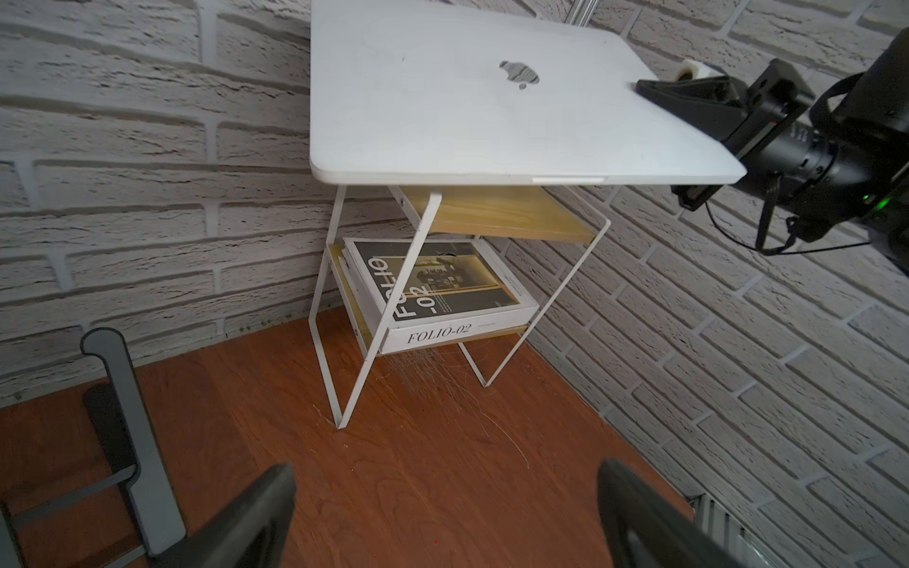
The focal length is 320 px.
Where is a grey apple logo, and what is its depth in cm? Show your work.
Position in the image: (519, 72)
Edges: (502, 61), (532, 83)
Apparent size = √((532 − 502)² + (83 − 61)²) = 37 px
Real size ≈ 2.9 cm
Distance from the camera = focal length × real size ÷ apparent size = 320 × 2.9 ÷ 37 = 25.1 cm
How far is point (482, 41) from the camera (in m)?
0.258
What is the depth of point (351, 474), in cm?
43.1
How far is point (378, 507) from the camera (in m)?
0.416
